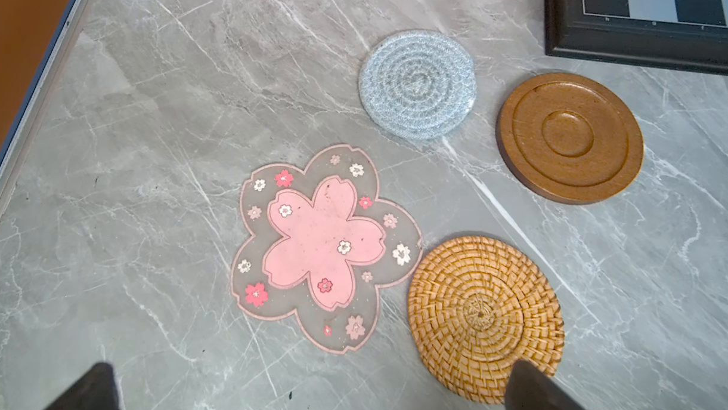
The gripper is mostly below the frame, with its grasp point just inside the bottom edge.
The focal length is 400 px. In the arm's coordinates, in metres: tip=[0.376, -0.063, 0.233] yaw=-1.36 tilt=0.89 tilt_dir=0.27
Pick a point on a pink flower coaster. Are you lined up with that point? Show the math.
Pink flower coaster: pixel (332, 244)
Spot straight below the gripper: (328, 363)
Error right in the image ≈ 0.005 m
Error up in the image ≈ 0.082 m
Image right, in the arm's axes = (cos(yaw), sin(yaw)) = (cos(-1.36), sin(-1.36)) = (0.209, -0.978)
Image up, in the arm's axes = (-sin(yaw), cos(yaw)) = (0.978, 0.209)
Move = error right × image right + error up × image up = 0.005 × (0.209, -0.978) + 0.082 × (0.978, 0.209) = (0.081, 0.012) m
Goal = tip + move = (0.376, -0.063) + (0.081, 0.012) = (0.457, -0.051) m
Length of the move = √(0.081² + 0.012²) = 0.082 m
Lined up (within 0.02 m)? 0.082 ≥ 0.02, so no
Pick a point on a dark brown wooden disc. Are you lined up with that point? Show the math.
Dark brown wooden disc: pixel (570, 142)
Spot straight below the gripper: (328, 363)
Error right in the image ≈ 0.207 m
Error up in the image ≈ 0.155 m
Image right, in the arm's axes = (cos(yaw), sin(yaw)) = (cos(-1.36), sin(-1.36)) = (0.209, -0.978)
Image up, in the arm's axes = (-sin(yaw), cos(yaw)) = (0.978, 0.209)
Move = error right × image right + error up × image up = 0.207 × (0.209, -0.978) + 0.155 × (0.978, 0.209) = (0.195, -0.170) m
Goal = tip + move = (0.376, -0.063) + (0.195, -0.170) = (0.571, -0.233) m
Length of the move = √(0.195² + (-0.170)²) = 0.259 m
Lined up (within 0.02 m)? 0.259 ≥ 0.02, so no
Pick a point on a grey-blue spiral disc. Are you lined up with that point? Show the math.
Grey-blue spiral disc: pixel (415, 82)
Spot straight below the gripper: (328, 363)
Error right in the image ≈ 0.086 m
Error up in the image ≈ 0.217 m
Image right, in the arm's axes = (cos(yaw), sin(yaw)) = (cos(-1.36), sin(-1.36)) = (0.209, -0.978)
Image up, in the arm's axes = (-sin(yaw), cos(yaw)) = (0.978, 0.209)
Move = error right × image right + error up × image up = 0.086 × (0.209, -0.978) + 0.217 × (0.978, 0.209) = (0.230, -0.039) m
Goal = tip + move = (0.376, -0.063) + (0.230, -0.039) = (0.606, -0.102) m
Length of the move = √(0.230² + (-0.039)²) = 0.233 m
Lined up (within 0.02 m)? 0.233 ≥ 0.02, so no
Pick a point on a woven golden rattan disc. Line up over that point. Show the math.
Woven golden rattan disc: pixel (483, 299)
Spot straight below the gripper: (328, 363)
Error right in the image ≈ 0.117 m
Error up in the image ≈ 0.039 m
Image right, in the arm's axes = (cos(yaw), sin(yaw)) = (cos(-1.36), sin(-1.36)) = (0.209, -0.978)
Image up, in the arm's axes = (-sin(yaw), cos(yaw)) = (0.978, 0.209)
Move = error right × image right + error up × image up = 0.117 × (0.209, -0.978) + 0.039 × (0.978, 0.209) = (0.063, -0.106) m
Goal = tip + move = (0.376, -0.063) + (0.063, -0.106) = (0.439, -0.169) m
Length of the move = √(0.063² + (-0.106)²) = 0.123 m
Lined up before the move (within 0.02 m)? 0.123 ≥ 0.02, so no
